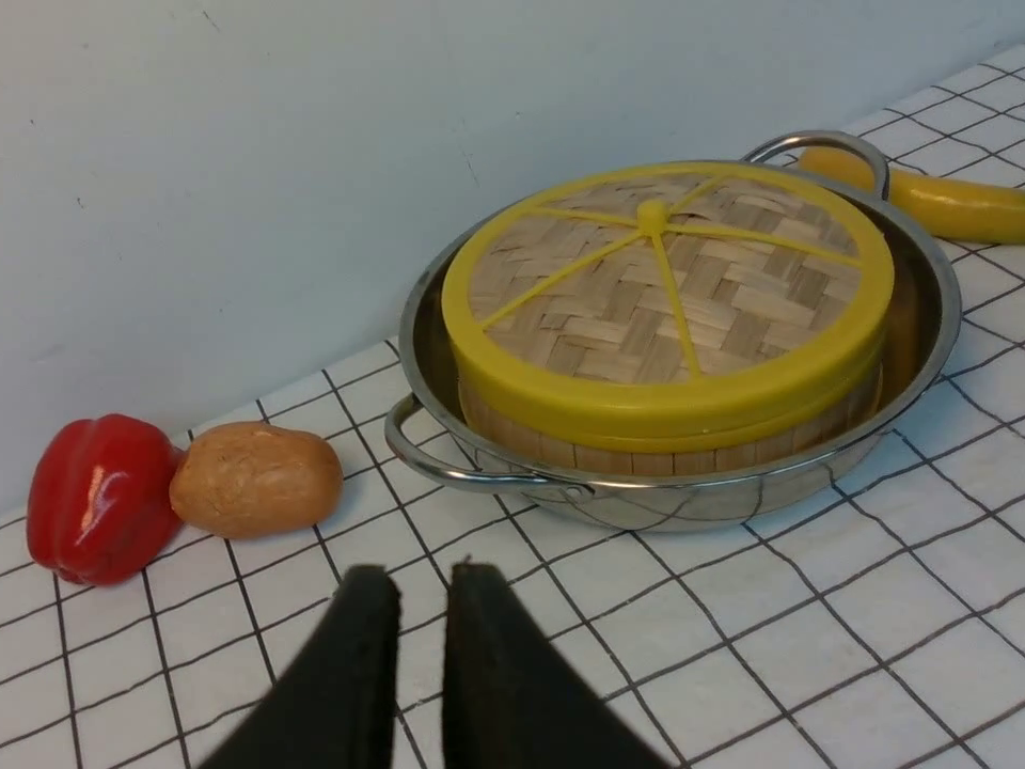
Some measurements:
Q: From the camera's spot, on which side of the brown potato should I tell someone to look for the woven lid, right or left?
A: Right.
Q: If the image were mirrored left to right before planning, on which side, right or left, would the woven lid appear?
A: Left.
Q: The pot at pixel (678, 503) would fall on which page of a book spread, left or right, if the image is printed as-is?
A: Right.
